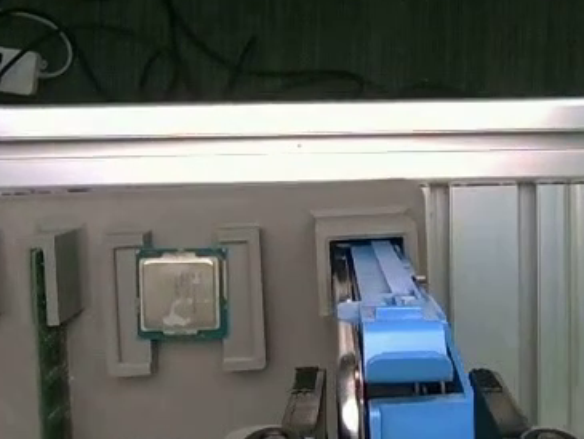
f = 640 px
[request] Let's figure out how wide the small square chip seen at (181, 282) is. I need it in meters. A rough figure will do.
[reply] 0.03m.
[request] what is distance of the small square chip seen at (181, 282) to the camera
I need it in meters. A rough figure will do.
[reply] 0.26m.
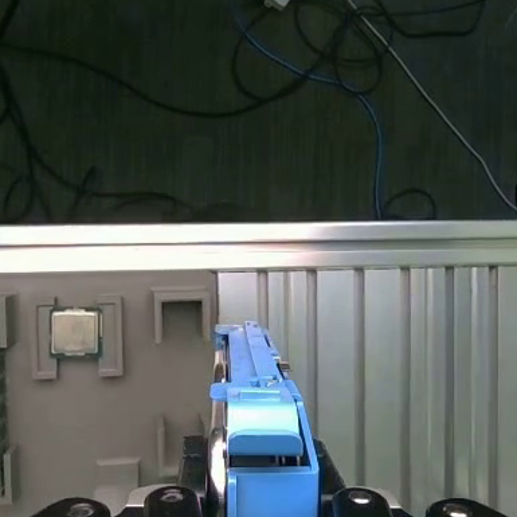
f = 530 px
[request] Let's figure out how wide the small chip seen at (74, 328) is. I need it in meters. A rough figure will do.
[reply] 0.03m.
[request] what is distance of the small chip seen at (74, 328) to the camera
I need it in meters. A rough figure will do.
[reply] 0.38m.
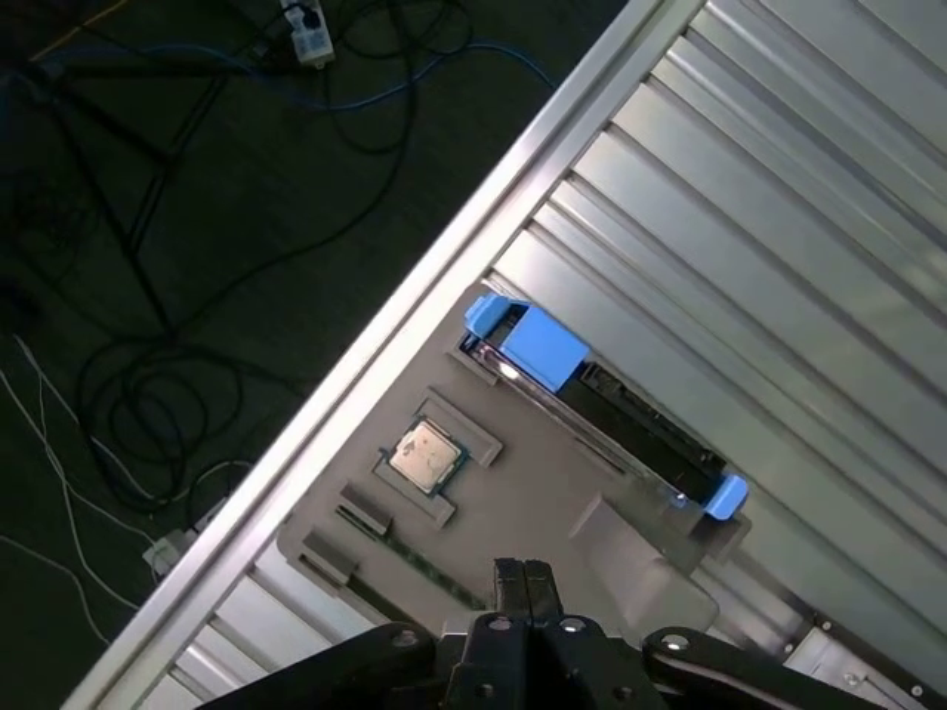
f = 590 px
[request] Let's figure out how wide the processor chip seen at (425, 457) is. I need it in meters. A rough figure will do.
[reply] 0.03m.
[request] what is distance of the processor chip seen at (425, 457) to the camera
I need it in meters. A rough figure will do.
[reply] 0.35m.
